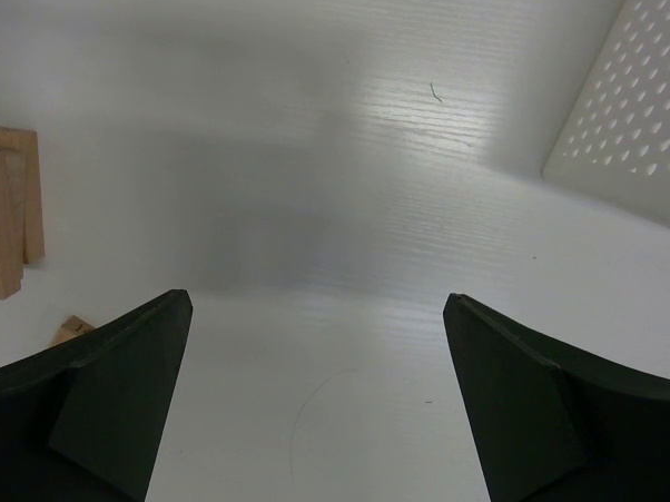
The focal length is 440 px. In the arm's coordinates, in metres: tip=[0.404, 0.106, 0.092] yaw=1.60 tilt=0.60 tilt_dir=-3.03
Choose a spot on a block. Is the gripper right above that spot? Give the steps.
Block: pixel (16, 139)
Spot straight below the gripper: (324, 230)
Gap right in the picture ≈ -0.164 m
Gap up in the picture ≈ 0.052 m
Picture right, in the arm's axes = (cos(yaw), sin(yaw)) = (cos(1.60), sin(1.60)) = (-0.029, 1.000)
Picture up, in the arm's axes = (-sin(yaw), cos(yaw)) = (-1.000, -0.029)
Move = gap right × picture right + gap up × picture up = -0.164 × (-0.029, 1.000) + 0.052 × (-1.000, -0.029) = (-0.047, -0.166) m
Target = tip + move = (0.404, 0.106) + (-0.047, -0.166) = (0.357, -0.060) m
Distance to move = √((-0.047)² + (-0.166)²) = 0.173 m
Lined up (within 0.02 m)? 0.173 ≥ 0.02, so no
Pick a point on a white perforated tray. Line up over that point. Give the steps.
White perforated tray: pixel (611, 151)
Spot straight below the gripper: (324, 230)
Gap right in the picture ≈ 0.123 m
Gap up in the picture ≈ 0.048 m
Picture right, in the arm's axes = (cos(yaw), sin(yaw)) = (cos(1.60), sin(1.60)) = (-0.029, 1.000)
Picture up, in the arm's axes = (-sin(yaw), cos(yaw)) = (-1.000, -0.029)
Move = gap right × picture right + gap up × picture up = 0.123 × (-0.029, 1.000) + 0.048 × (-1.000, -0.029) = (-0.052, 0.122) m
Target = tip + move = (0.404, 0.106) + (-0.052, 0.122) = (0.352, 0.228) m
Distance to move = √((-0.052)² + 0.122²) = 0.133 m
Lined up to begin with (within 0.02 m)? 0.133 ≥ 0.02, so no
